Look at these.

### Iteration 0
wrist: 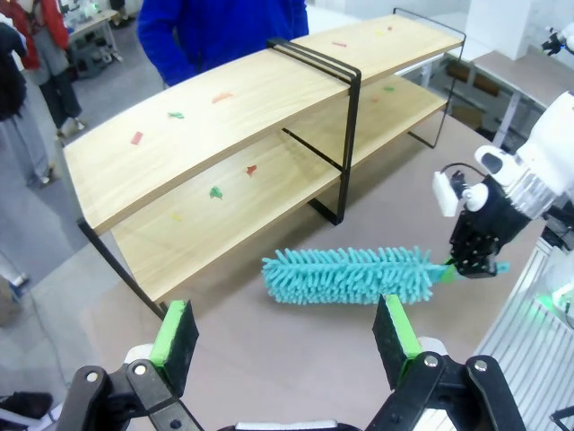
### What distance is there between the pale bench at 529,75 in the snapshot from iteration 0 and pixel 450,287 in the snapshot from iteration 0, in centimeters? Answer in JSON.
{"estimate_cm": 171.0}

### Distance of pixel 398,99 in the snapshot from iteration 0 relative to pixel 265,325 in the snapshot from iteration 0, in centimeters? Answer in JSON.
{"estimate_cm": 60.2}


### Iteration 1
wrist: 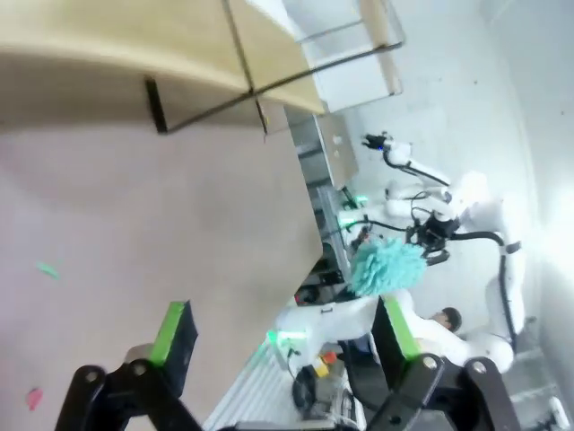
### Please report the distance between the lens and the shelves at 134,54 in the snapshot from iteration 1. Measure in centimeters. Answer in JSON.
{"estimate_cm": 20.4}

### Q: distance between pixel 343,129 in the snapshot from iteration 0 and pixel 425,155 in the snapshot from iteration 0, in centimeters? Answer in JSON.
{"estimate_cm": 31.9}

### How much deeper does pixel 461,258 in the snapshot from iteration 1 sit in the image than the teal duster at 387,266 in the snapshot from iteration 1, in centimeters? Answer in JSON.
{"estimate_cm": 348.1}

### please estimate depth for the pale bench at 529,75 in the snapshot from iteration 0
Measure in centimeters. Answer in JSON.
{"estimate_cm": 142.0}

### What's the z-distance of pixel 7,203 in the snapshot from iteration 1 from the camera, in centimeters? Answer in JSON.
{"estimate_cm": 21.7}

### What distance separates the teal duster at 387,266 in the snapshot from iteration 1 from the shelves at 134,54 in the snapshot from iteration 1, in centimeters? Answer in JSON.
{"estimate_cm": 45.0}

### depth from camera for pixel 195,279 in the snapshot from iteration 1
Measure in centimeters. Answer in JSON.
{"estimate_cm": 45.2}

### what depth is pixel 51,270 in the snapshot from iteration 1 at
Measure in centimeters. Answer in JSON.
{"estimate_cm": 25.0}

